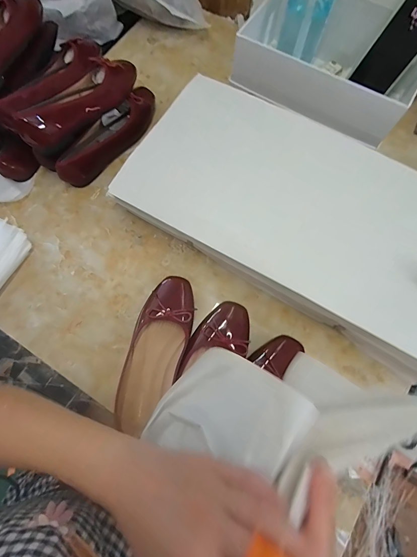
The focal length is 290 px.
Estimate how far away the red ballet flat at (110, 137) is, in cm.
52.5
